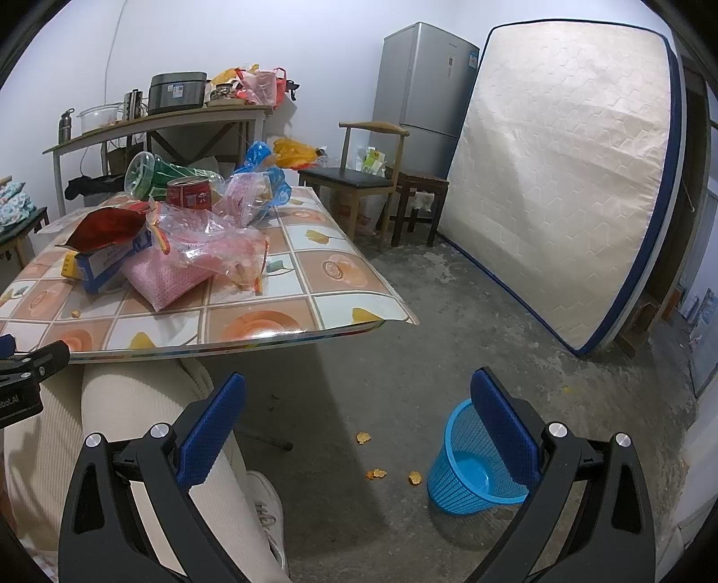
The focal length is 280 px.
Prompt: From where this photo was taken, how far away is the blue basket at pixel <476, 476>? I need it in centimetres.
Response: 50.8 centimetres

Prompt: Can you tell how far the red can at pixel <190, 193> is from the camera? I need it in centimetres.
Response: 27.4 centimetres

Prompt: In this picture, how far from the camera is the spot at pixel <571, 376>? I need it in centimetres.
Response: 87.2 centimetres

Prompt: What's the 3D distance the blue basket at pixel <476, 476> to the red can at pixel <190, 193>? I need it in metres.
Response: 0.769 metres

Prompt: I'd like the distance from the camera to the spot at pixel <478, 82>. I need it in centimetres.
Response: 137.4 centimetres

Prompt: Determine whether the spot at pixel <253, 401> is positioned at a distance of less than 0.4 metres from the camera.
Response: Nope

